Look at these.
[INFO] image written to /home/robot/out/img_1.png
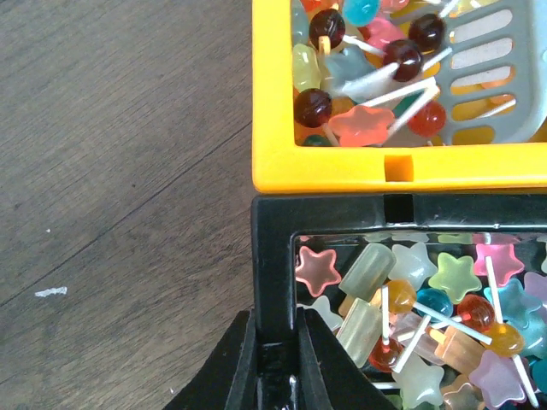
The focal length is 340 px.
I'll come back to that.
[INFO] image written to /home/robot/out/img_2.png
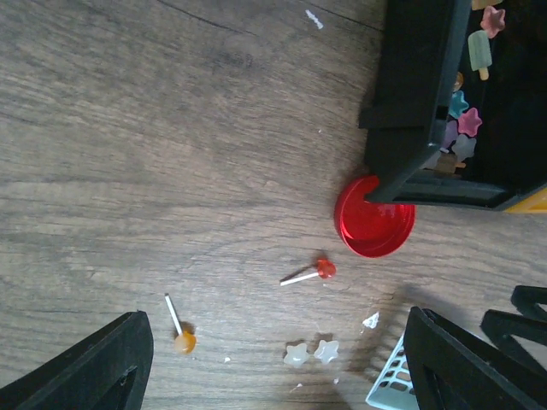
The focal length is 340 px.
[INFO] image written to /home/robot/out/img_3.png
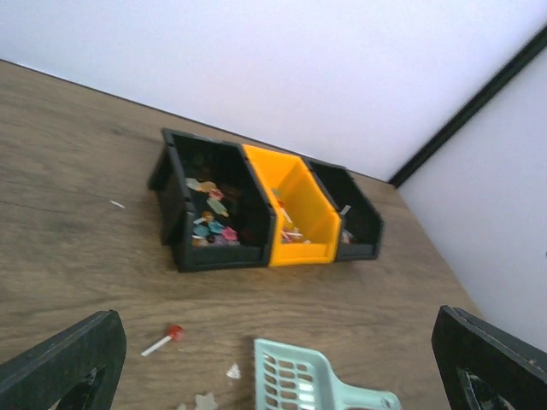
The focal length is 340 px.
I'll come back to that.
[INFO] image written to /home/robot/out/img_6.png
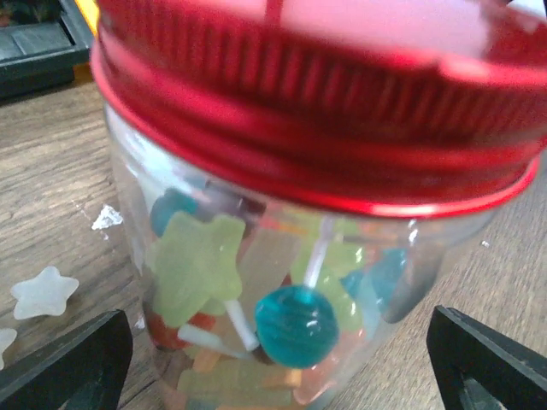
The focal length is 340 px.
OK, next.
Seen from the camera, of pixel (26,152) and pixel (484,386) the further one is pixel (26,152).
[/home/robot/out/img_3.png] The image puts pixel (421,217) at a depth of 0.92 meters.
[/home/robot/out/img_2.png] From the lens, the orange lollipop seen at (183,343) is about 0.23 meters away.
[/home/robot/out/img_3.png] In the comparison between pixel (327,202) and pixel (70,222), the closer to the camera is pixel (70,222).
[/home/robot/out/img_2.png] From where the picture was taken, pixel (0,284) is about 0.20 meters away.
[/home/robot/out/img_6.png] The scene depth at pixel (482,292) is 0.17 meters.
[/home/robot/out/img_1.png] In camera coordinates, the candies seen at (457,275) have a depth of 0.13 meters.
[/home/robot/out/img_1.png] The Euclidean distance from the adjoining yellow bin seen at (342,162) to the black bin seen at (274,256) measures 0.03 meters.
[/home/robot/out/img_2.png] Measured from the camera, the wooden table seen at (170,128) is 0.21 meters away.
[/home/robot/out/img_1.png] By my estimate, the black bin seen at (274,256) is 0.08 meters from the camera.
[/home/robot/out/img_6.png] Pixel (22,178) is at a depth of 0.17 meters.
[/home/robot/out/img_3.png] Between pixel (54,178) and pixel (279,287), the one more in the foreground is pixel (54,178).
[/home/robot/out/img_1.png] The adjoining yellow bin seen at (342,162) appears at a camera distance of 0.08 meters.
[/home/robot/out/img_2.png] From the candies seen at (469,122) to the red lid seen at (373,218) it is 0.11 meters.
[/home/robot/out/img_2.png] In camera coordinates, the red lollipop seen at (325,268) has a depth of 0.25 meters.
